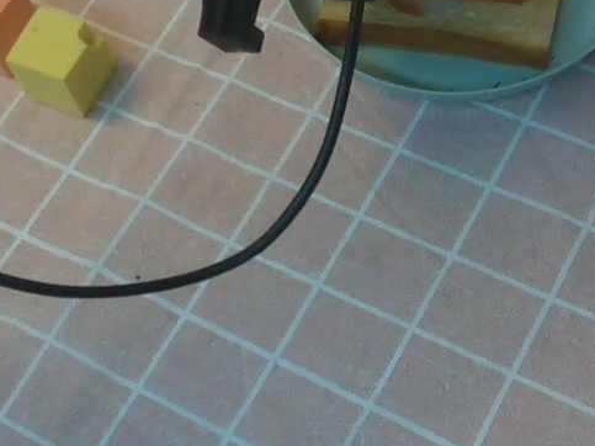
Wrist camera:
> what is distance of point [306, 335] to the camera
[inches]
Depth: 19.7 inches.
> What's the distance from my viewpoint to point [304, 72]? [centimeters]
It's about 56.7 centimeters away.
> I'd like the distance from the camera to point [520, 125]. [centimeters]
I'd estimate 53.6 centimeters.
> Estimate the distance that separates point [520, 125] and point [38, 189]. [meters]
I'd say 0.238 meters.
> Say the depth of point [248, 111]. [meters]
About 0.561 meters.
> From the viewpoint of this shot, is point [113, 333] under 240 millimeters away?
no
